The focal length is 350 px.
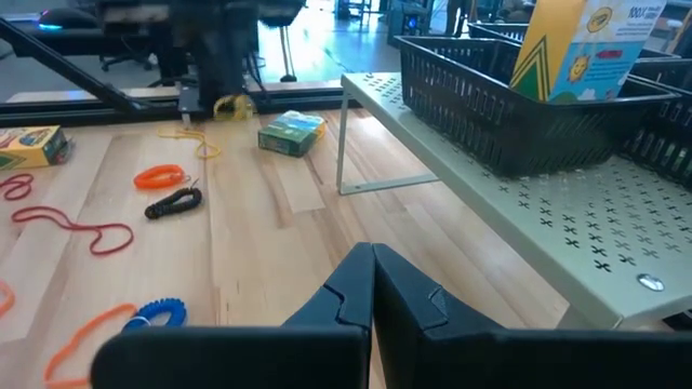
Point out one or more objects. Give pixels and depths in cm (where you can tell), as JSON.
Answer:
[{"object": "yellow-and-green cardboard crayon box", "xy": [572, 45], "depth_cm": 17.2}, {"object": "black mesh tray", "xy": [508, 108]}]

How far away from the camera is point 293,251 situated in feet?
1.21

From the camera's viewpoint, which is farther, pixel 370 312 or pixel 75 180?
pixel 75 180

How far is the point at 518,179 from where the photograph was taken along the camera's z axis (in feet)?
0.70

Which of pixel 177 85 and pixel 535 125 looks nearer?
pixel 535 125

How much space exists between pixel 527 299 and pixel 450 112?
0.21 metres

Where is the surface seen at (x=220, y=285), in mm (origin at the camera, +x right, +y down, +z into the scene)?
(-115, 81, 324)

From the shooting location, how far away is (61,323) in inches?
11.08

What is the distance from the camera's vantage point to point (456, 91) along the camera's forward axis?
22.7 cm

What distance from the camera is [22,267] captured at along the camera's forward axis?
32.6 cm

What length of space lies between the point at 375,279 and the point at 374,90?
28.3cm

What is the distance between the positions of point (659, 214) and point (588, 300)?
0.313 ft

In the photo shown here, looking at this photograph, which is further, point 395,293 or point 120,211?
point 120,211

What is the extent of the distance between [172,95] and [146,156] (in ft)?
0.66

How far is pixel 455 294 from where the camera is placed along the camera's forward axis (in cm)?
33.5

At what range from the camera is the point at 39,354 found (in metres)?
0.26

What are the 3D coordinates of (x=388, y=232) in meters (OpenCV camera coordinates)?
(0.052, 0.040, 0.404)

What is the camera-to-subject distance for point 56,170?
1.511 feet
